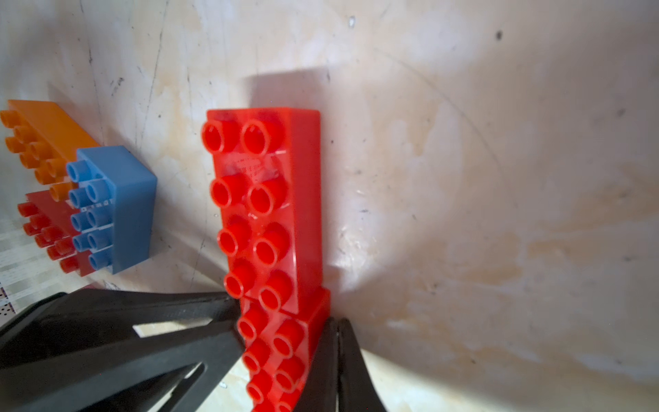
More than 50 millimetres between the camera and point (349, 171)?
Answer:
yes
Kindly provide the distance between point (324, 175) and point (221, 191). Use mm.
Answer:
Best guess: 36 millimetres.
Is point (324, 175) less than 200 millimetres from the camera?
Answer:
yes
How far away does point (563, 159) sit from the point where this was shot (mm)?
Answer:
Approximately 58 millimetres.
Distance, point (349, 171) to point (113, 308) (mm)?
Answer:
About 127 millimetres, straight-line.
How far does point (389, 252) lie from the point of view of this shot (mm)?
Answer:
I'd say 84 millimetres.
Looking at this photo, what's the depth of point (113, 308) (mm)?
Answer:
It's roughly 109 millimetres from the lens.
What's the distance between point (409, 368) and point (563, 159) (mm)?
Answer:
~85 millimetres
